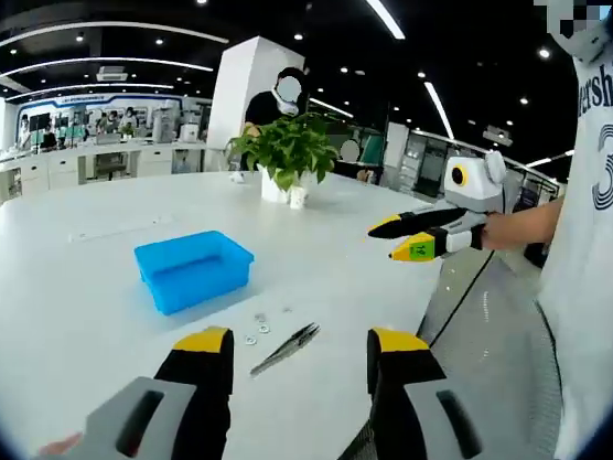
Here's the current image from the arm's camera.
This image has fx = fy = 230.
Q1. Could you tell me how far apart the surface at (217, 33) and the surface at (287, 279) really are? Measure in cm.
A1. 329.9 centimeters

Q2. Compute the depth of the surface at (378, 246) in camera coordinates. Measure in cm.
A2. 45.6 centimeters

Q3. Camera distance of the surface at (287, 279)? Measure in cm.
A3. 30.9 centimeters

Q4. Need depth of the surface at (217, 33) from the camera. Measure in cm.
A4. 202.9 centimeters

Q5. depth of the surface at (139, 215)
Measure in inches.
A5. 14.2 inches

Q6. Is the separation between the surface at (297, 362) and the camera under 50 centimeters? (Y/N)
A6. Y

